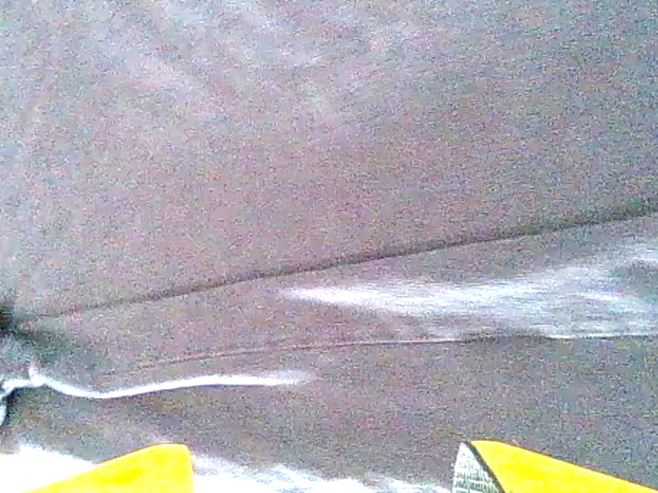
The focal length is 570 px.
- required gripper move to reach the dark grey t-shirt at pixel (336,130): 0.01 meters right, then 0.02 meters up, then 0.14 meters forward
